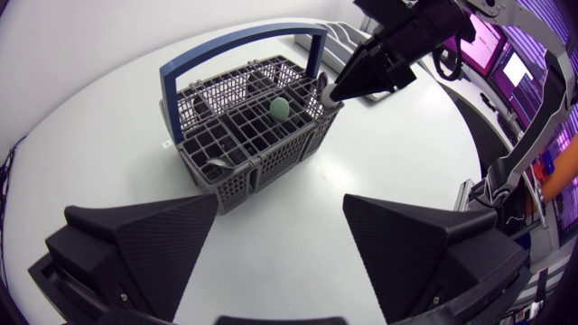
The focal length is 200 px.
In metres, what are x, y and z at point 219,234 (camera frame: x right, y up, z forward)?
(-0.087, -0.125, 0.266)

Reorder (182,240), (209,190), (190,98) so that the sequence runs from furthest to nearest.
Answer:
(190,98) → (209,190) → (182,240)

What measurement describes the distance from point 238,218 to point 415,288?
0.267 m

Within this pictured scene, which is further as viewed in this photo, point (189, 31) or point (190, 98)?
point (189, 31)

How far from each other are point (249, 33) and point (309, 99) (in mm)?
135

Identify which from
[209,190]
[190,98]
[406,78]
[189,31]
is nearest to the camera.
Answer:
[406,78]

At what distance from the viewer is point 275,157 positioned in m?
0.249

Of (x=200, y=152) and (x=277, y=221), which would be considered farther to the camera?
(x=277, y=221)

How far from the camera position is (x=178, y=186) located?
0.294m

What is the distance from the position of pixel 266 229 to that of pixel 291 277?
80mm

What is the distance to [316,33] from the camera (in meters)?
0.223

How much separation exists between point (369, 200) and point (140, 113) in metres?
0.447

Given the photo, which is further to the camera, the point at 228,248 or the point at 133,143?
the point at 133,143

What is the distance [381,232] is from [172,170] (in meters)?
0.323

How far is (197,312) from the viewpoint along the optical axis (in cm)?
19.3

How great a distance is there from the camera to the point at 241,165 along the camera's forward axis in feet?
0.663

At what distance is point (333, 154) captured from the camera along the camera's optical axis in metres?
0.378

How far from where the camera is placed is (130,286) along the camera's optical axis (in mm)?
40

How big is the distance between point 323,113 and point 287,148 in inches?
2.65

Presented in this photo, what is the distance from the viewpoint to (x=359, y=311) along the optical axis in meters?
0.220

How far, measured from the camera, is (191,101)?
0.798ft

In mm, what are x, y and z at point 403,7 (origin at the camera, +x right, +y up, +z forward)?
(128, 145, 147)

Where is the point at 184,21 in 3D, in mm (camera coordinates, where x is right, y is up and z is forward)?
(-303, 398, 506)
